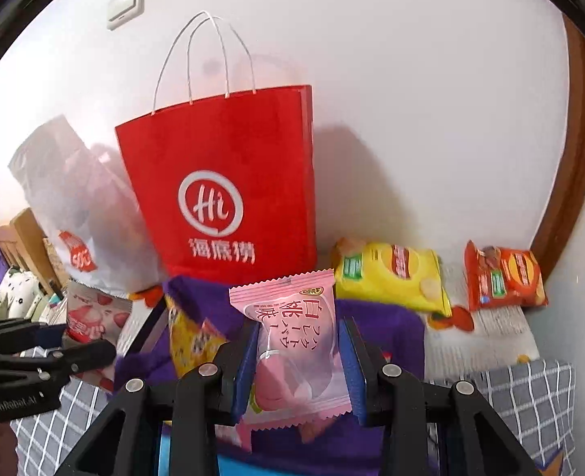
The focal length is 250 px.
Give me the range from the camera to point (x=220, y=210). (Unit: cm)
27.6 cm, roughly.
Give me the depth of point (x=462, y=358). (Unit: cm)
Close to 24.3 cm.
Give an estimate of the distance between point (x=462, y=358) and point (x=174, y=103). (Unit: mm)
559 mm or so.
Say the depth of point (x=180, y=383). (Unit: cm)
It's about 6.4 cm away.
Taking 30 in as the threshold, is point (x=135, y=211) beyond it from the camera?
no
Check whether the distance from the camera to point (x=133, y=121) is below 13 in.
yes
